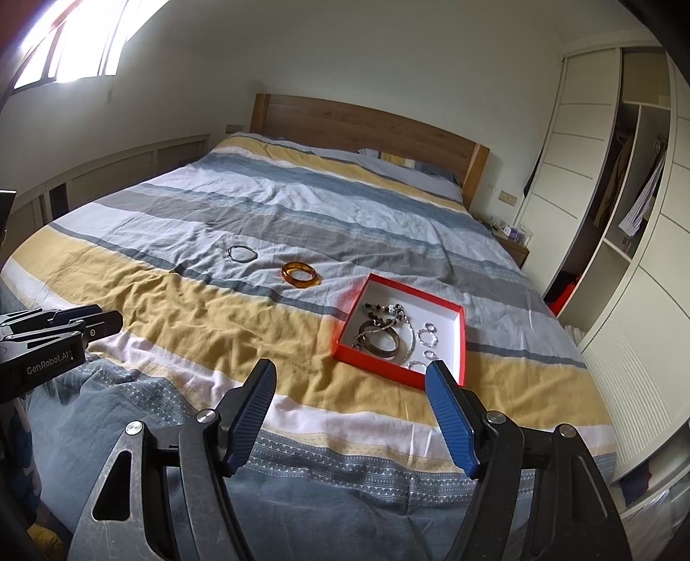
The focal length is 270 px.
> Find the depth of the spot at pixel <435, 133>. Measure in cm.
163.4 cm
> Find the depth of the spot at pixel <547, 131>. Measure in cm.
145.1 cm
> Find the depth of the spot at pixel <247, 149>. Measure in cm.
137.0 cm
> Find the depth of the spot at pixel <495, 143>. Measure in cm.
162.9 cm
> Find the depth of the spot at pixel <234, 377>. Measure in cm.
30.9 cm
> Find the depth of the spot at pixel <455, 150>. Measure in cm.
167.6 cm
